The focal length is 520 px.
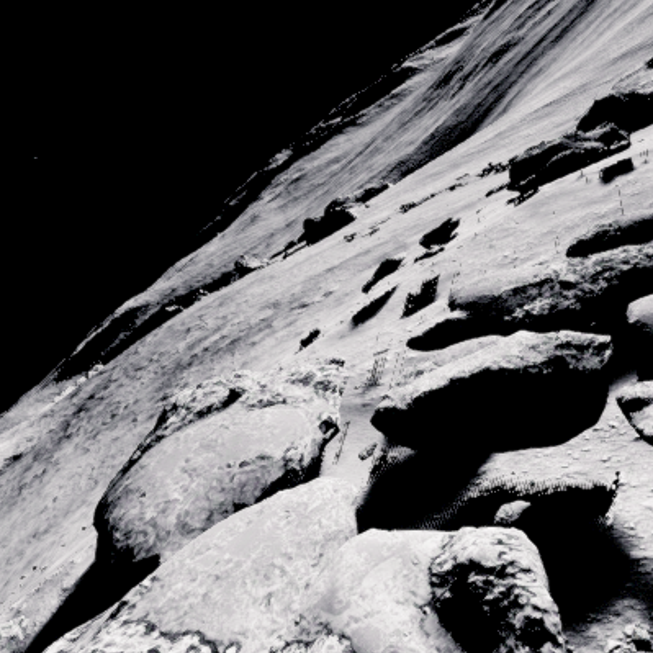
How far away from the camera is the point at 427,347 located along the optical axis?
448 cm

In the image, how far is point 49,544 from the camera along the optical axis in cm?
1340

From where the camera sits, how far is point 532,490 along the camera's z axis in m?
2.83

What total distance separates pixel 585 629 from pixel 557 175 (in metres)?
10.9

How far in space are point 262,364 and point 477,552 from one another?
13.7 metres

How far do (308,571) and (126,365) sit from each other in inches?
2087

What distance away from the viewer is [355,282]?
17.8 meters

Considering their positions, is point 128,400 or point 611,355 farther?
point 128,400

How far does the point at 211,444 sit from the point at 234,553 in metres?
1.28

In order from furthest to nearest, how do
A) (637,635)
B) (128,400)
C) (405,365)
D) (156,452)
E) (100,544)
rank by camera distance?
(128,400) > (405,365) > (156,452) > (100,544) > (637,635)

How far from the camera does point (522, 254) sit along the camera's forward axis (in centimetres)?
707

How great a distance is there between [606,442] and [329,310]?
527 inches

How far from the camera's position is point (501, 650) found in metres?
1.57

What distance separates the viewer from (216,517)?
3023 mm

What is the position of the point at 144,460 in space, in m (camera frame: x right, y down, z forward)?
(-1.27, 0.91, 4.07)

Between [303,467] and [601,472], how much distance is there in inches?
65.6

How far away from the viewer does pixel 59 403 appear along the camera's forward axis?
71.5 m

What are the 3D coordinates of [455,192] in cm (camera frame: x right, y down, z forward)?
(792, -825, 3056)

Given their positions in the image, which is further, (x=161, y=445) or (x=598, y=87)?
(x=598, y=87)

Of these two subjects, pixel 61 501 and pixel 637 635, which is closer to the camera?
pixel 637 635

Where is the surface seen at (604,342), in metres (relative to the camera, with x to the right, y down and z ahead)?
(1.52, 0.08, 2.75)

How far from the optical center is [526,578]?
1.69 metres

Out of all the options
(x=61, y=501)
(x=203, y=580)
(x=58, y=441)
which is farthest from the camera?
(x=58, y=441)
